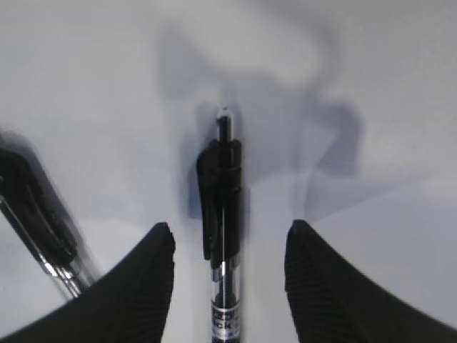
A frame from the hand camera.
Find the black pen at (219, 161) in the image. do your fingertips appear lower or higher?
Lower
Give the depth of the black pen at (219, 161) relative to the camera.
12.0 centimetres
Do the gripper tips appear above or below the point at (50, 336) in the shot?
Above
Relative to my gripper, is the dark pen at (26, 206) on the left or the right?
Left
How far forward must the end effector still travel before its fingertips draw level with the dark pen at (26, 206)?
1.3 centimetres
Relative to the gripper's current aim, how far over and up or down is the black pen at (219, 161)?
0.2 centimetres to the left / 2.3 centimetres up
